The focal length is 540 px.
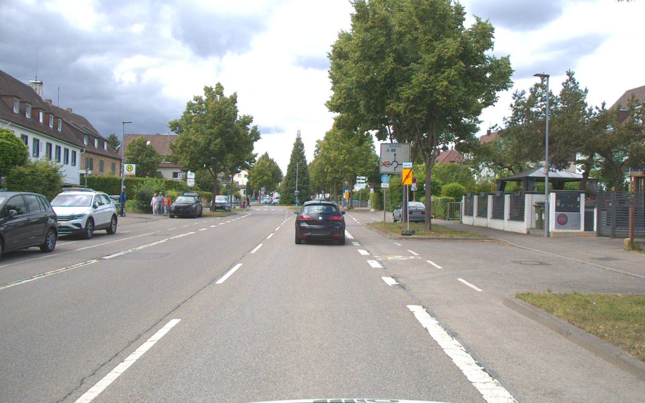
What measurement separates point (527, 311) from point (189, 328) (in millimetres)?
4486

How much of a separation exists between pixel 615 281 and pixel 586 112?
10721mm

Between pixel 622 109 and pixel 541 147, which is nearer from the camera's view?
pixel 622 109

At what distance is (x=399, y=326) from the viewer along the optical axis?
6.56 meters

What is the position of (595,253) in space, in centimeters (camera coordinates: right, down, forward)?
(757, 149, 1537)

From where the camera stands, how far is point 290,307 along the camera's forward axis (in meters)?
7.67

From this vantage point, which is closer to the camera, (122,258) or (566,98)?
(122,258)

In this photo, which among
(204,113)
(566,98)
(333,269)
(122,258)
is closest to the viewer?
(333,269)

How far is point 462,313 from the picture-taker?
737 centimetres

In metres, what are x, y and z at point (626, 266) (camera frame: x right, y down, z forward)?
(7.03, 1.53, 12.77)

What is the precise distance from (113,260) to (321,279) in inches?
224

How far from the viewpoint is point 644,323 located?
20.6 feet

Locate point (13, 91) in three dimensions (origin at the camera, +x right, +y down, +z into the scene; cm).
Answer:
(-2702, -875, 4657)

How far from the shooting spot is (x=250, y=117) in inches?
1965

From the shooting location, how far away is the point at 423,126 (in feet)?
78.0

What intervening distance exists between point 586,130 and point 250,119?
114 ft

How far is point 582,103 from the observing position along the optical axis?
21792 millimetres

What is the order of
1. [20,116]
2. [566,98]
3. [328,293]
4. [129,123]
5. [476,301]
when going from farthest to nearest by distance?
[20,116]
[129,123]
[566,98]
[328,293]
[476,301]

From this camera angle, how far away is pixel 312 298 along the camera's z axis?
8381mm

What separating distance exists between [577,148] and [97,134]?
6861 centimetres

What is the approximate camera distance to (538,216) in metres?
23.0

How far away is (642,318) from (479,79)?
57.7 ft

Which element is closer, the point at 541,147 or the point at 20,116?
the point at 541,147
